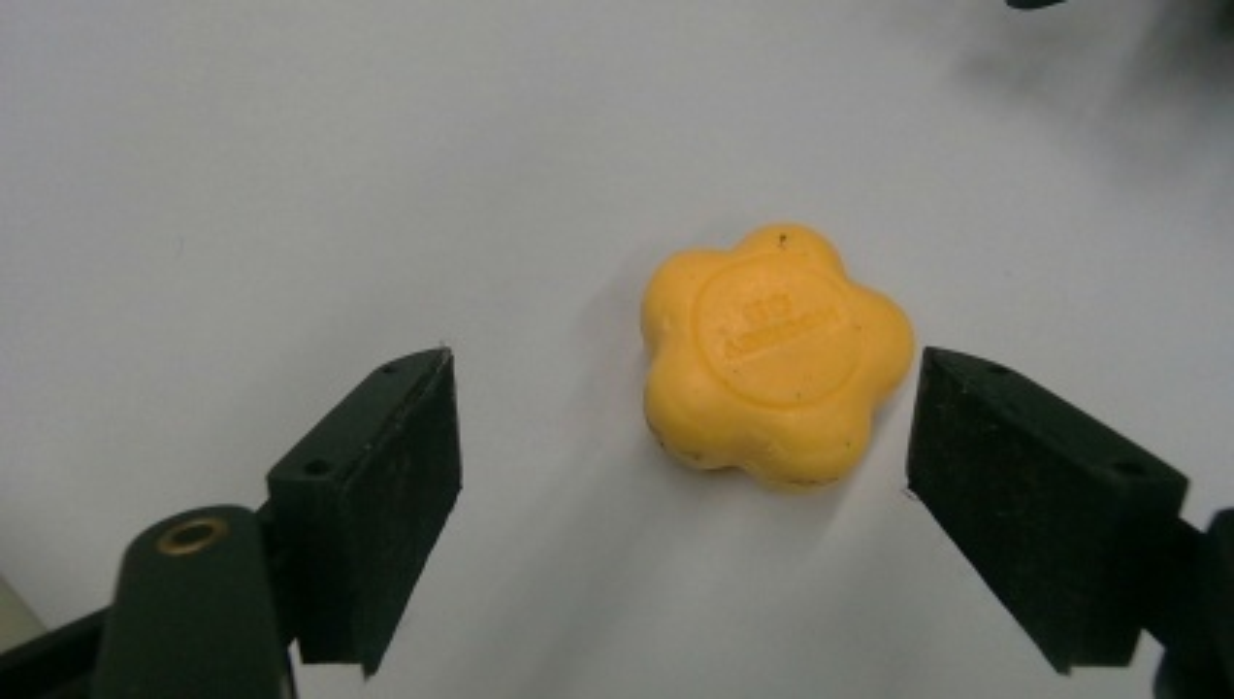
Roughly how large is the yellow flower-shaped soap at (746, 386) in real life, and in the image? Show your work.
Real size: about 6.1 cm
Endpoints: (705, 467), (823, 239)
Size in the image = sqrt((823 - 705)^2 + (467 - 239)^2) = 257 px
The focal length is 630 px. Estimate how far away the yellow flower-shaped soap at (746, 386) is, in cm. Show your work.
Distance from the camera = focal length * real size / size in the image = 630 * 6.1 / 257 = 15.0 cm
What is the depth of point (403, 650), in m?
0.148
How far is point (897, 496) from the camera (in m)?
0.158
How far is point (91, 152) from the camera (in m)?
0.215
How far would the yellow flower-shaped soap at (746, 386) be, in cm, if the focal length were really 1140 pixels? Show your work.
Distance from the camera = focal length * real size / size in the image = 1140 * 6.1 / 257 = 27.1 cm
